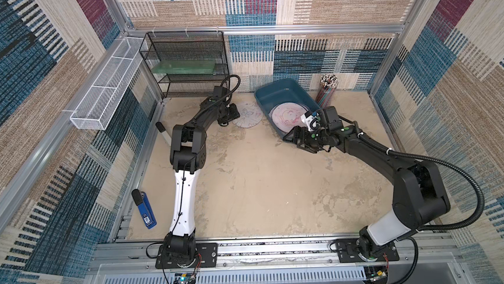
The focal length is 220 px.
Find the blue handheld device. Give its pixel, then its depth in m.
(140, 197), 0.837 m
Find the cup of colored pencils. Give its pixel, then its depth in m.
(329, 82), 1.029 m
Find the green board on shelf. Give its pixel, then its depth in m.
(165, 67), 0.997 m
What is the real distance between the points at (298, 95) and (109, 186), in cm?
93.3
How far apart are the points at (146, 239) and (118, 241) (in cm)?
11.5
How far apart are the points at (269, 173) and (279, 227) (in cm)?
20.9
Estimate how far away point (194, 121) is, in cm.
69.0
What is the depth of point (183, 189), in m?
0.650
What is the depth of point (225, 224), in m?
0.812
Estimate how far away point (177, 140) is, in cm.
65.2
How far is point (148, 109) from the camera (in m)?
1.158
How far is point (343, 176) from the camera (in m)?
0.928
